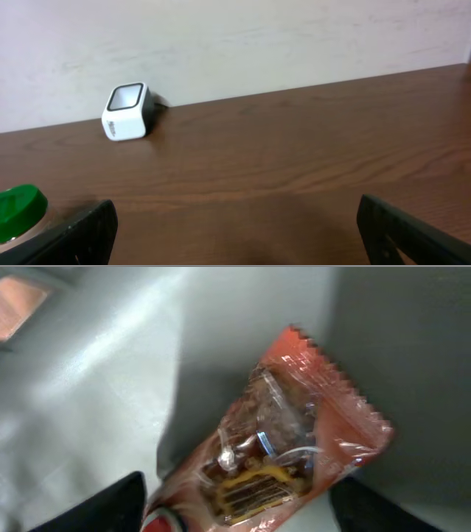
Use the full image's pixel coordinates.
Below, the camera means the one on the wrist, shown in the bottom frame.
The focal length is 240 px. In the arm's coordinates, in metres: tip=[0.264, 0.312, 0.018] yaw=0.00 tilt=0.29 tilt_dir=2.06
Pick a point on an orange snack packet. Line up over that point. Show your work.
Orange snack packet: pixel (286, 436)
Spot straight below the gripper: (235, 484)
Offset right in the image ≈ 0.018 m
Offset up in the image ≈ 0.023 m
Image right, in the arm's axes = (cos(yaw), sin(yaw)) = (cos(0.00), sin(0.00)) = (1.000, 0.000)
Image up, in the arm's axes = (-sin(yaw), cos(yaw)) = (0.000, 1.000)
Move = offset right × image right + offset up × image up = 0.018 × (1.000, 0.000) + 0.023 × (0.000, 1.000) = (0.018, 0.023) m
New position = tip + move = (0.264, 0.312) + (0.018, 0.023) = (0.282, 0.335) m
Length of the move = √(0.018² + 0.023²) = 0.029 m
Lined up before the move (within 0.02 m)? 0.029 ≥ 0.02, so no
